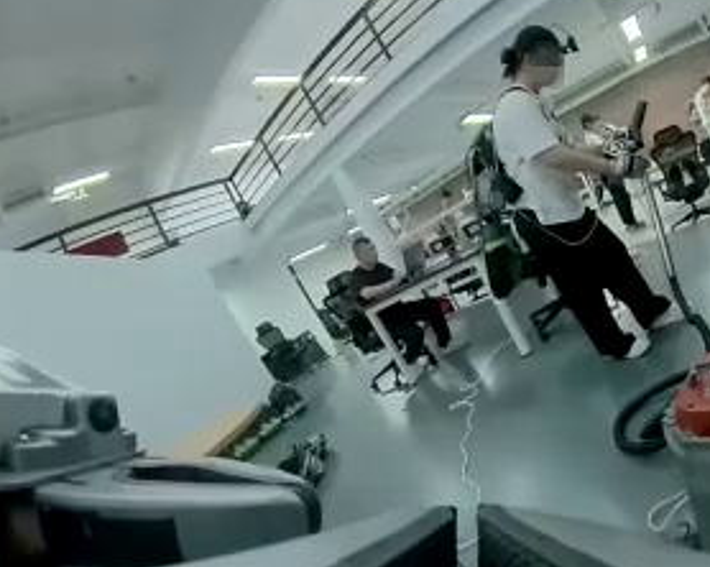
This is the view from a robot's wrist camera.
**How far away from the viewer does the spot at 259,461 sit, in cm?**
357.7 cm

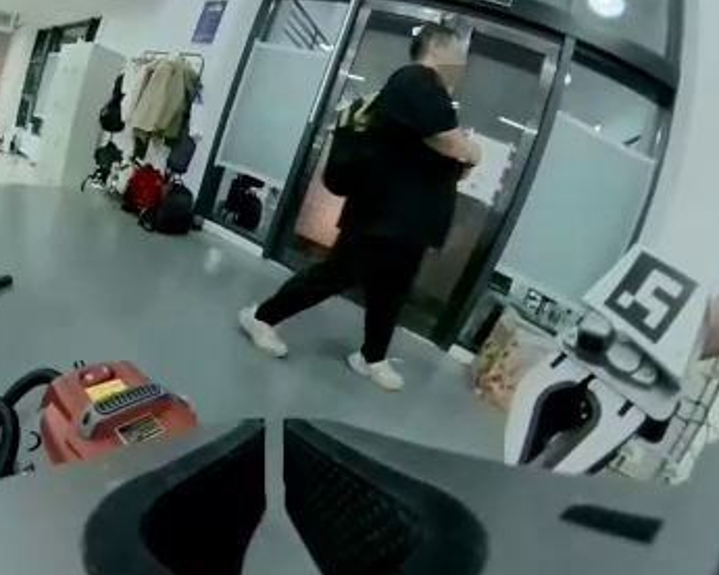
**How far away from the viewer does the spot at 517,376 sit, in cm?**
193.9 cm

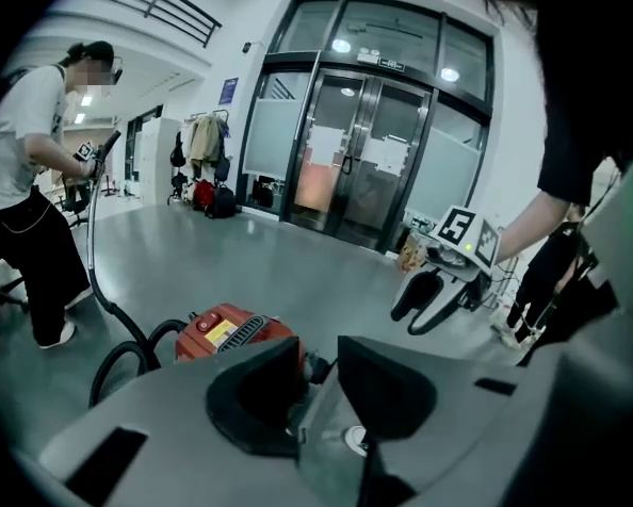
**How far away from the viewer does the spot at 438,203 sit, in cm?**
189.2 cm

